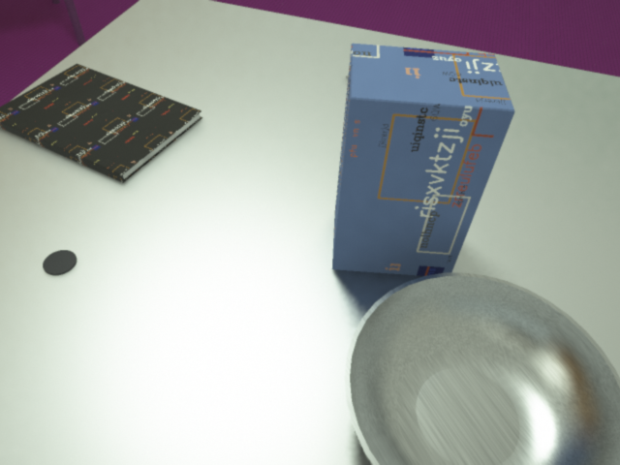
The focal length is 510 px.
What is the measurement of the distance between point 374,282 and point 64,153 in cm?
31.7

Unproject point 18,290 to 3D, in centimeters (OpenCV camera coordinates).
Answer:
(-21.7, 4.3, 38.6)

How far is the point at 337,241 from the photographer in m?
0.38

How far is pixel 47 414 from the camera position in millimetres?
324

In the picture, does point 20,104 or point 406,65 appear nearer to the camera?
point 406,65

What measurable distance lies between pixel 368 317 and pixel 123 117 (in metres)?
0.34

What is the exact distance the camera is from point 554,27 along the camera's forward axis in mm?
2105

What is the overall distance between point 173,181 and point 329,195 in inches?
5.69

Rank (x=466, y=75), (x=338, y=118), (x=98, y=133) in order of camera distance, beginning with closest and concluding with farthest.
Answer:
(x=466, y=75) → (x=98, y=133) → (x=338, y=118)

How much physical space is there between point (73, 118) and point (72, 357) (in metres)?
0.27

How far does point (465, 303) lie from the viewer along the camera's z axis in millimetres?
358

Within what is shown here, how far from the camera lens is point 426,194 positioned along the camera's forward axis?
340 mm

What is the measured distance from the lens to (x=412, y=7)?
2.18 meters

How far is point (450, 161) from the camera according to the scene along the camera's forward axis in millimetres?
318

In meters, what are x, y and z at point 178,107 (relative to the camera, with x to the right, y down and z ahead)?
(-0.137, -0.132, 0.536)

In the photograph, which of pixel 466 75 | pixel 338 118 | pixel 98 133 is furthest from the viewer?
pixel 338 118

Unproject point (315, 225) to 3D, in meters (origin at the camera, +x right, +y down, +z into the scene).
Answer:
(0.005, -0.006, 0.441)

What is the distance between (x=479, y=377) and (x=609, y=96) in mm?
444

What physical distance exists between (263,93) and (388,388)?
0.37 metres

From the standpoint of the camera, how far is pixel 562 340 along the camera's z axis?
333 mm

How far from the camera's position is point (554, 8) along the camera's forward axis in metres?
2.24

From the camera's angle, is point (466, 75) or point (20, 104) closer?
point (466, 75)
